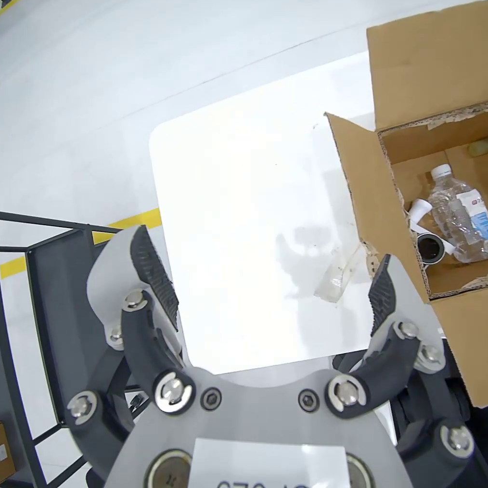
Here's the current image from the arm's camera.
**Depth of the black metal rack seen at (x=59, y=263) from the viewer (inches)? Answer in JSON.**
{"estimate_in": 37.1}

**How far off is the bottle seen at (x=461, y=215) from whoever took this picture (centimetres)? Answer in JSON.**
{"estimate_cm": 38.0}

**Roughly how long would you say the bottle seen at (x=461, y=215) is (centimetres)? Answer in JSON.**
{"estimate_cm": 17.6}

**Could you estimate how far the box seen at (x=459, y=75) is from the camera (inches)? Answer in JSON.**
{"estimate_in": 10.5}

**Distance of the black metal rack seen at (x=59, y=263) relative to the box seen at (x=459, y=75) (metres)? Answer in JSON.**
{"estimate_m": 1.322}

